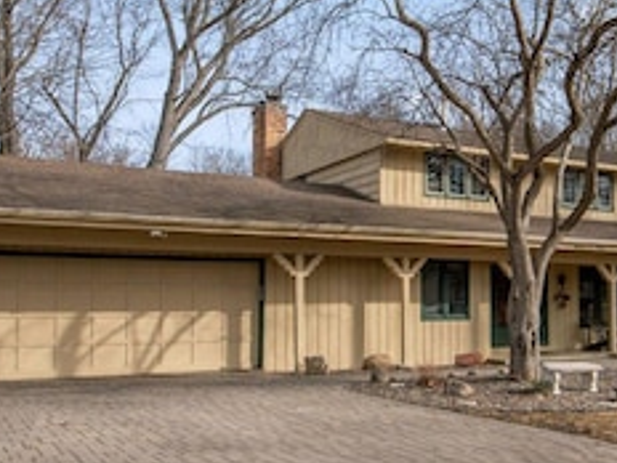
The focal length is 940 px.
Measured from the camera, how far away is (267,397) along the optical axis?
1281cm

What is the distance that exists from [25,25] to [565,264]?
546 inches

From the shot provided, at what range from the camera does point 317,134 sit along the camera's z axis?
2304cm

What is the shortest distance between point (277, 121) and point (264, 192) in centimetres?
587

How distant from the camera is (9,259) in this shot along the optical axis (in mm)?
15661

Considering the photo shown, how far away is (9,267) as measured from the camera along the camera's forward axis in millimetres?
15655

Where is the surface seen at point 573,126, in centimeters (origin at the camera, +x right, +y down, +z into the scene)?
(375, -148, 1280)

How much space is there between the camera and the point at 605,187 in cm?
2242

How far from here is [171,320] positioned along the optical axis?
16822mm

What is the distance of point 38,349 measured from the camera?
15.9 m

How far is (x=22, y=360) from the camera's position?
15771 mm

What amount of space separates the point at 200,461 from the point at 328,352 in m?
9.99

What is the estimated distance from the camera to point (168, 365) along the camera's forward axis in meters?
16.8

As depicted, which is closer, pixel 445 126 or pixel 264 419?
pixel 264 419

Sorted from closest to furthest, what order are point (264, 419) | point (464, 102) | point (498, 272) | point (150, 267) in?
point (264, 419), point (464, 102), point (150, 267), point (498, 272)

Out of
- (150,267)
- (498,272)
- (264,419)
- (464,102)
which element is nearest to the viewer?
(264,419)

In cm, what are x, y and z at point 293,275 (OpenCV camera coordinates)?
(-19, 73, 1660)

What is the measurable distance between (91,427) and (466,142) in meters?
11.5

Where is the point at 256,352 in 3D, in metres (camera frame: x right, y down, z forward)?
(-0.84, 2.12, 17.36)

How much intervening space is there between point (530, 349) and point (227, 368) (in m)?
5.84

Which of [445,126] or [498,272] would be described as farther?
[498,272]

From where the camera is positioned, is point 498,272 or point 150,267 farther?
point 498,272

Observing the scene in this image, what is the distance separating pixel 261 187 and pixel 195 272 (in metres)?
3.03
